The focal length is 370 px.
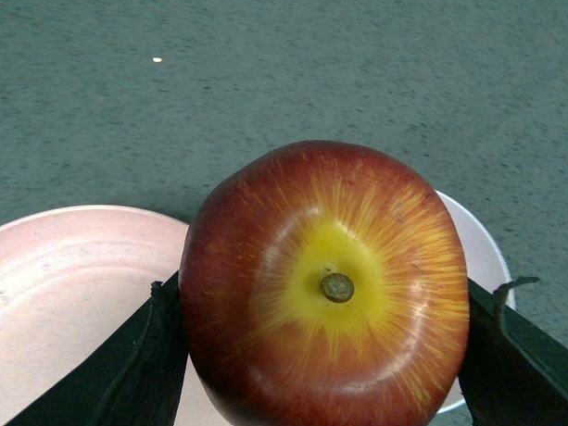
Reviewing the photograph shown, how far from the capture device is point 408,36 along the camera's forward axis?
319mm

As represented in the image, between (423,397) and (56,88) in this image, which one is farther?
(56,88)

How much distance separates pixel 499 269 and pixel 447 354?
149mm

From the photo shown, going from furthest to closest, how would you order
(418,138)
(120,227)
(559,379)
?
1. (418,138)
2. (120,227)
3. (559,379)

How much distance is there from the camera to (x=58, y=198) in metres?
0.232

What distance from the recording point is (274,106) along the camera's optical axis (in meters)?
0.277

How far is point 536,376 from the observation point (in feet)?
0.219

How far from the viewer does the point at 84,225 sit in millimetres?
206

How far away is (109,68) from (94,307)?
180mm

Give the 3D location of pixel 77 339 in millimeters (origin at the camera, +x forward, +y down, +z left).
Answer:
(202, 70, 115)

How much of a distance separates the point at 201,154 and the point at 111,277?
9.9cm

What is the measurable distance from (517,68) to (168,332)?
1.166ft

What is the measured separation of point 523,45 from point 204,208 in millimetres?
360

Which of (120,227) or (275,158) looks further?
(120,227)

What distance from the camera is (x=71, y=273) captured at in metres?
0.210

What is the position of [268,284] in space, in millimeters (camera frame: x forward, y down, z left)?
(76, 15, 3)

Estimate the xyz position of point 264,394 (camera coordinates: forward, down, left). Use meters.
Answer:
(0.072, 0.036, 0.004)

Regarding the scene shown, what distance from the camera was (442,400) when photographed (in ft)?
0.255

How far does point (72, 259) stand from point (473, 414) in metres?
0.207

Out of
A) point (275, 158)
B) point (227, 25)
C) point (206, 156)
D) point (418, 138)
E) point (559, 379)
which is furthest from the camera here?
point (227, 25)

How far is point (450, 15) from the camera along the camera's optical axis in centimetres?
33.4

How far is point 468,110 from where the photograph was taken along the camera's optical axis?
0.291 m
